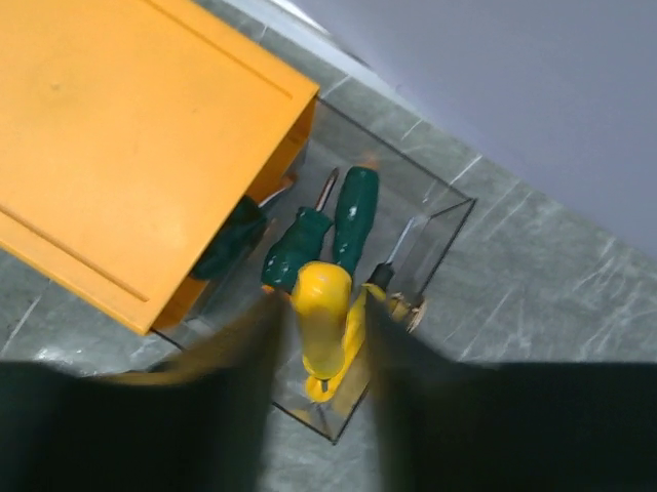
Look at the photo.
### How far is pixel (x=285, y=281) from me, looking through this camera?
approx. 245 mm

### How far is pixel (x=485, y=104) from me, looking through this camera?
approx. 362 mm

### How far is pixel (x=549, y=292) from me, looking through this camera?
approx. 389 mm

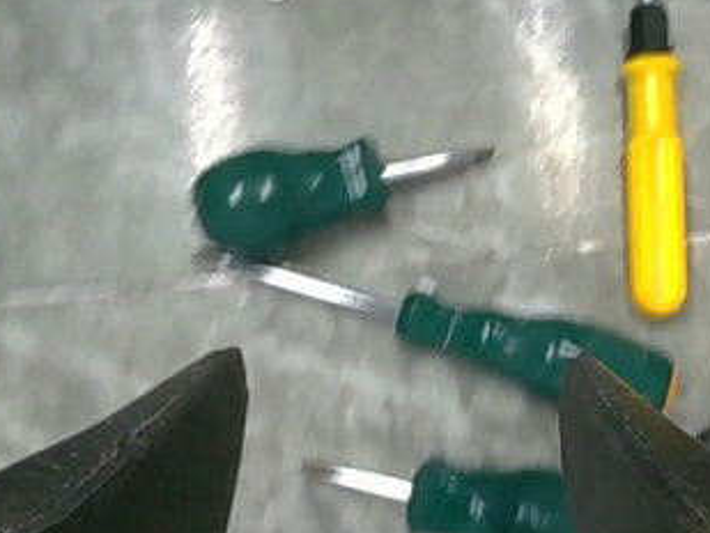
### How far is pixel (x=699, y=357) from me, looking through this camera?
approx. 286 mm

### How far is pixel (x=79, y=274) from me, looking through this camera?
approx. 319 mm

### How far is pixel (x=396, y=207) from me, looking through this camera?
approx. 304 mm

